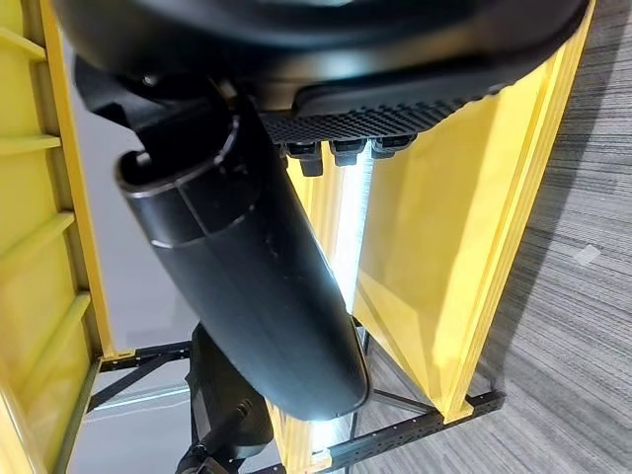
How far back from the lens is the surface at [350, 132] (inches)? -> 3.6 inches
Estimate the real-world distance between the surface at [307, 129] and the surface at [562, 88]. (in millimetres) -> 588 millimetres
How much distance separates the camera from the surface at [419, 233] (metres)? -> 0.713 metres
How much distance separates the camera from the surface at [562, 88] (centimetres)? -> 46.6 centimetres
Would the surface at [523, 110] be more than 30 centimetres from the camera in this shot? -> Yes
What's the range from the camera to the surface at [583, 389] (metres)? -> 0.573 metres
